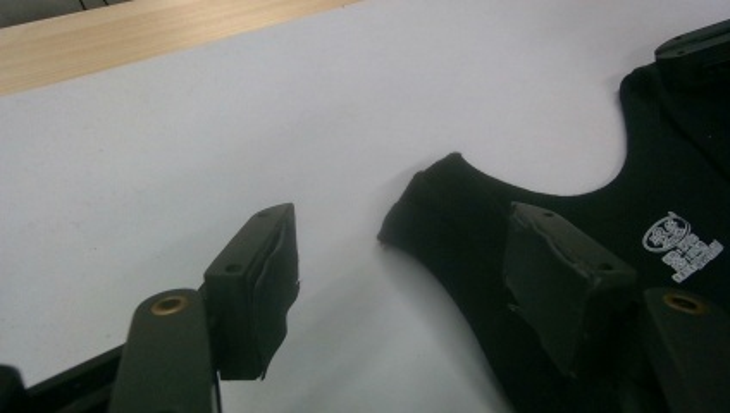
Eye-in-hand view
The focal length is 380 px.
how far away is the surface at (355, 19) from the camera in this shot
Use a full sentence.
=> Looking through the camera, the surface at (355, 19) is about 9.4 inches away.
From the camera, how far is the surface at (300, 343)? Use a full sentence.
=> The range from the camera to the surface at (300, 343) is 5.2 inches.
If I'm looking through this camera, how far away is the surface at (474, 305)? Use a full sentence.
=> From where the picture was taken, the surface at (474, 305) is about 5.3 inches away.
I want to know how far the surface at (145, 36) is from the camera. Use a full sentence.
=> Measured from the camera, the surface at (145, 36) is 9.7 inches away.
Let me check the distance from the surface at (300, 343) to the surface at (470, 47). Use a full sentence.
=> As the crow flies, the surface at (300, 343) to the surface at (470, 47) is 7.8 inches.
Is the surface at (686, 141) less than 4 inches out from the lens?
=> No
Range to the surface at (653, 167)? Use a full sentence.
=> The camera's distance to the surface at (653, 167) comes out to 7.3 inches.
